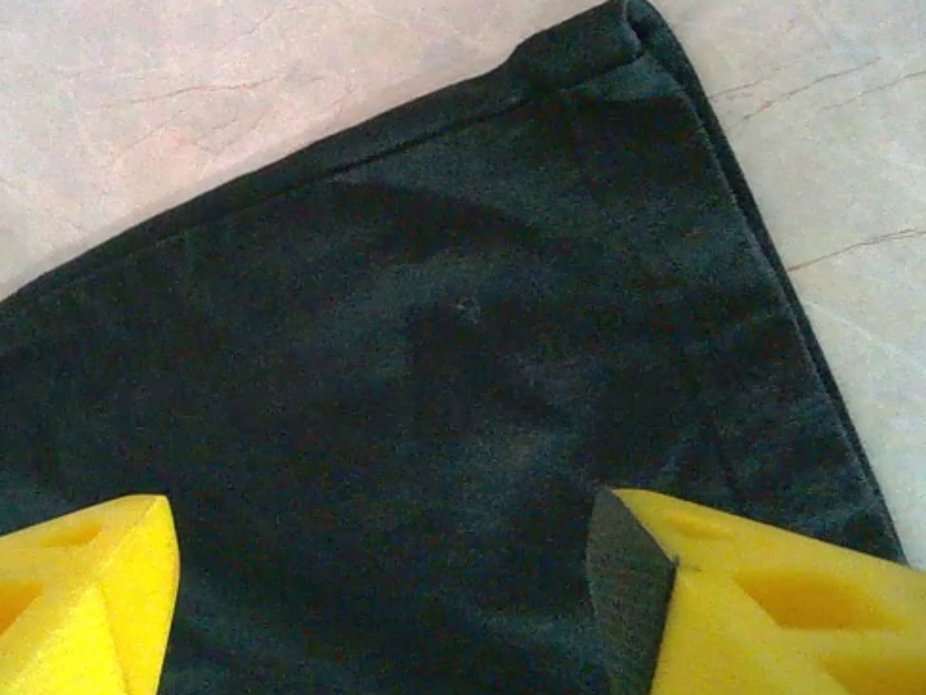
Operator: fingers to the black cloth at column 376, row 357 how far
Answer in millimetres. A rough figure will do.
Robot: Close to 96 mm.
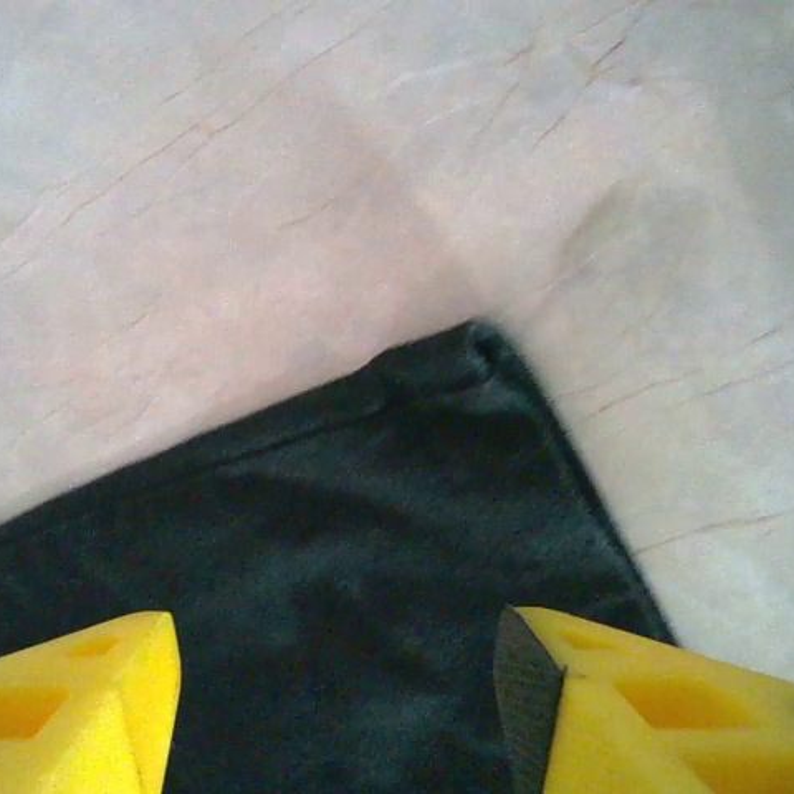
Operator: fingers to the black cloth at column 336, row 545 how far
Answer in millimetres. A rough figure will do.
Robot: Close to 69 mm.
